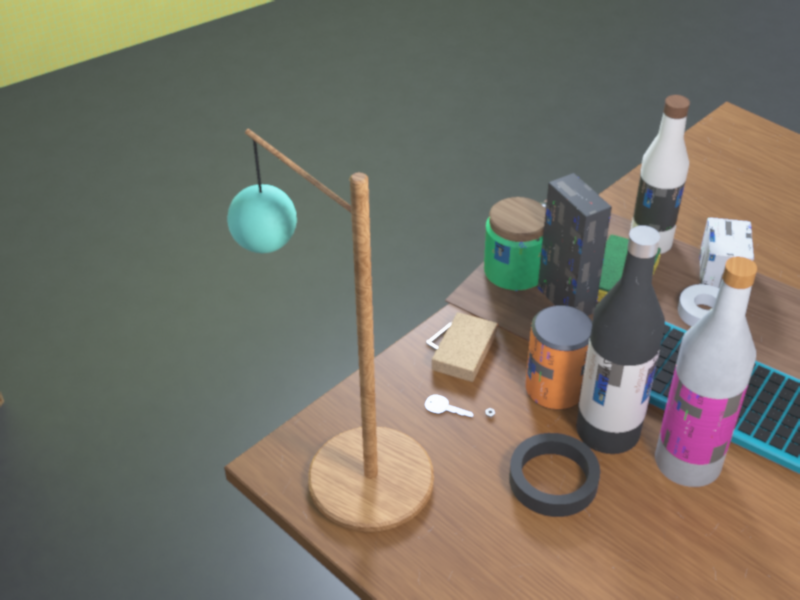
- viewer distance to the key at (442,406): 134 cm.
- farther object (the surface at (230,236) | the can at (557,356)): The surface at (230,236).
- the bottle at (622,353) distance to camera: 118 cm.
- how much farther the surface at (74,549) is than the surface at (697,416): 91 cm.
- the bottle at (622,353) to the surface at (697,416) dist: 10 cm.
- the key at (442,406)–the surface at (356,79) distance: 209 cm.
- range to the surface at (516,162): 297 cm.
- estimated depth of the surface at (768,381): 135 cm.
